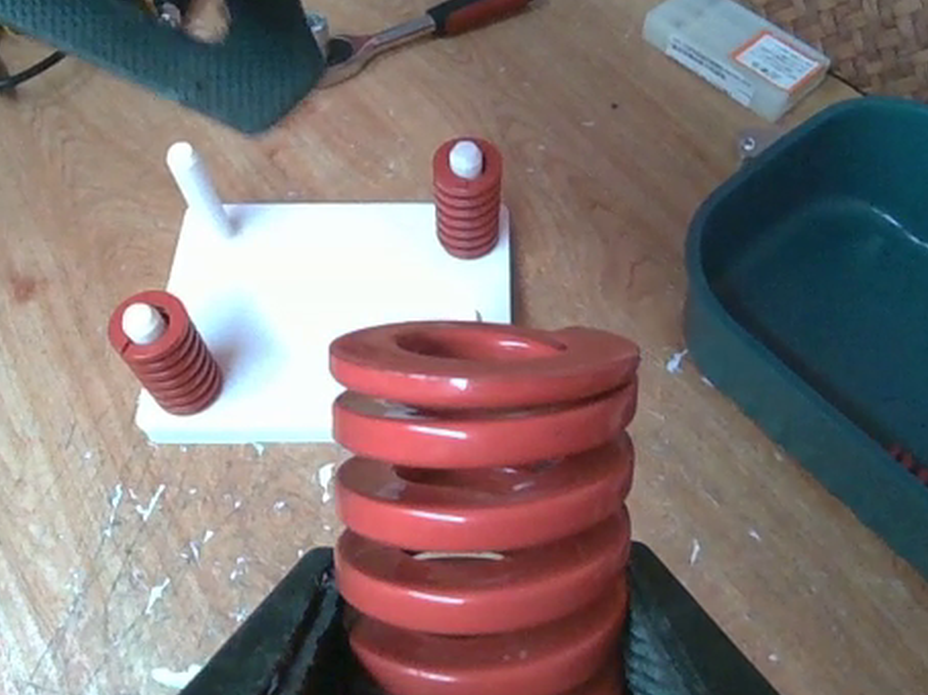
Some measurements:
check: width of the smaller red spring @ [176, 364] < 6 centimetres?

Yes.

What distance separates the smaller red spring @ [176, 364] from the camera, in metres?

0.305 metres.

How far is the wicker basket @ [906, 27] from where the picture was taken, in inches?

15.7 inches.

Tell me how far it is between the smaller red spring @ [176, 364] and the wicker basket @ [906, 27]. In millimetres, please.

383 millimetres.

